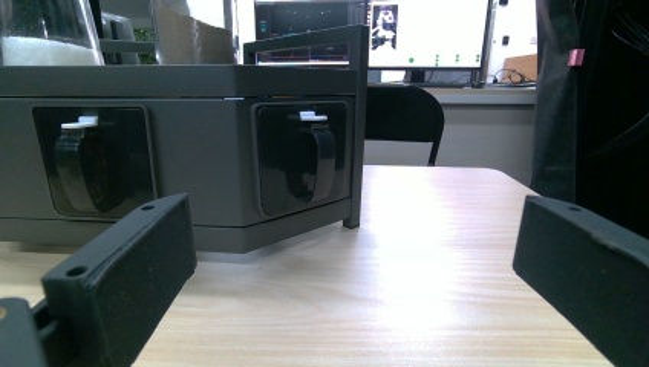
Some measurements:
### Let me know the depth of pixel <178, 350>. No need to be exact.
Seen from the camera, pixel <178, 350> lies at a depth of 0.17 meters.

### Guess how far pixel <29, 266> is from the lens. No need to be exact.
Relative to the camera, pixel <29, 266> sits at a depth of 0.24 meters.

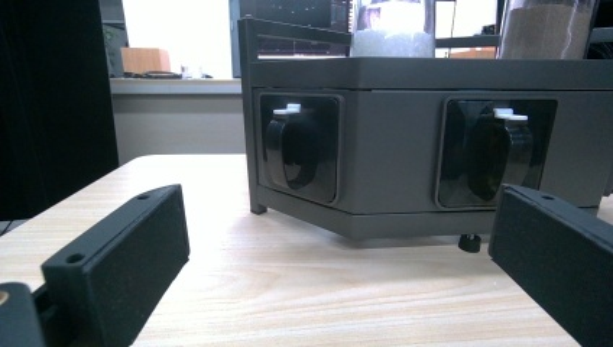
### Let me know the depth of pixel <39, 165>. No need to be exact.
Seen from the camera, pixel <39, 165> lies at a depth of 1.16 meters.

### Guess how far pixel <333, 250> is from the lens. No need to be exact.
Relative to the camera, pixel <333, 250> sits at a depth of 0.25 meters.

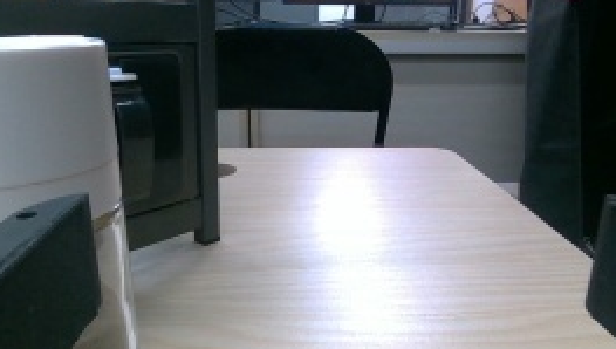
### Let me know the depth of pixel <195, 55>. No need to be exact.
Seen from the camera, pixel <195, 55> lies at a depth of 0.22 meters.

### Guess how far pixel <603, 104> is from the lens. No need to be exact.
Relative to the camera, pixel <603, 104> sits at a depth of 1.23 meters.

